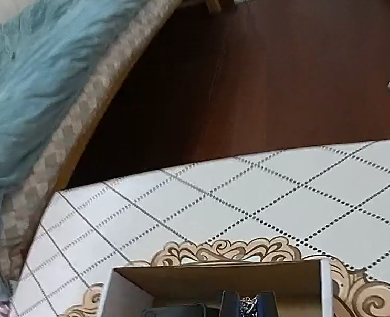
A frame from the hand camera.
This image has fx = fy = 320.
What's the distance from my viewpoint to the blue blanket seen at (x=14, y=93)? I need it in mm. No need to be exact.

about 659 mm

Estimate how far from the lens the box seen at (x=326, y=308) is. I need it in mm. No need to be exact.

about 169 mm

Tell me the distance from the viewpoint to the surface at (x=29, y=169). I need it in mm. No need to be exact.

about 614 mm

How far off is the surface at (x=11, y=272) from whoever took this picture? I need it in mm. No need to be exact.

about 513 mm

Has the surface at (x=73, y=34) got more than 1800 mm of space between it and the camera?

no

As seen in the photo, which lies farther from the camera: the surface at (x=336, y=105) or the surface at (x=317, y=1)?

the surface at (x=317, y=1)

What's the range from the camera to the surface at (x=312, y=131)? I need it in mm. No need to be exact.

about 1013 mm

The surface at (x=312, y=131) and the surface at (x=239, y=7): distance? I need it in mm. No need to be exact.

about 1458 mm

